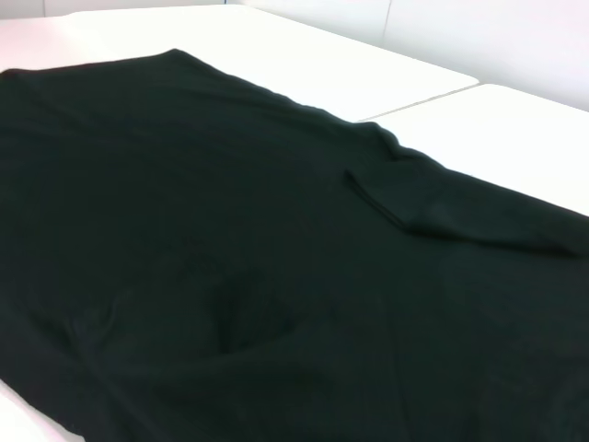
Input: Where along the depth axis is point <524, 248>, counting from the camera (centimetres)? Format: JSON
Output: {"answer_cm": 45.5}
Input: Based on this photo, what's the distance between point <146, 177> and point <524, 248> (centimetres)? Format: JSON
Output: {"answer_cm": 31.7}
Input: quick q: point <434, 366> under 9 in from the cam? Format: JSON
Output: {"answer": false}
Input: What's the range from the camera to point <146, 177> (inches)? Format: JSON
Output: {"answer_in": 18.8}
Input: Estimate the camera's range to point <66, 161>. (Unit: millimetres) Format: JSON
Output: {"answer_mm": 483}
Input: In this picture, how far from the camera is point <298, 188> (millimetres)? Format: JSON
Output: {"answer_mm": 495}
